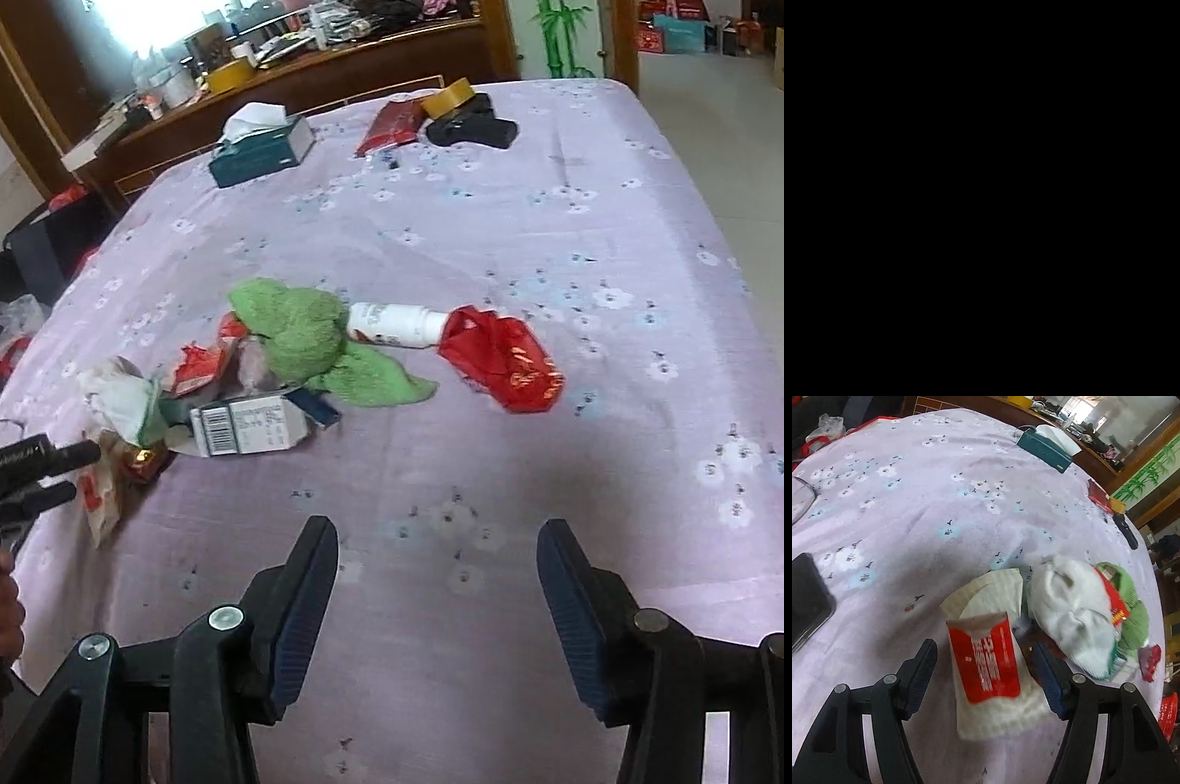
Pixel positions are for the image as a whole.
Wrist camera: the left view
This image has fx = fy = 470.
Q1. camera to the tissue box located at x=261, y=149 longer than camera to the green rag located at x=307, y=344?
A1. Yes.

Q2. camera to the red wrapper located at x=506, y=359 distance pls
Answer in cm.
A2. The red wrapper located at x=506, y=359 sits about 28.3 cm away.

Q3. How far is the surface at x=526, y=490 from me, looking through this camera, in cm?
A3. 25.3 cm.

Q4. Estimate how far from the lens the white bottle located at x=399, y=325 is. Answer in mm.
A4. About 326 mm from the camera.

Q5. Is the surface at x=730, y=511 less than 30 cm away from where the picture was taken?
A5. Yes.

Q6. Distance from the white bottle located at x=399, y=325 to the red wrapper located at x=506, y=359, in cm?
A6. Approximately 8.3 cm.

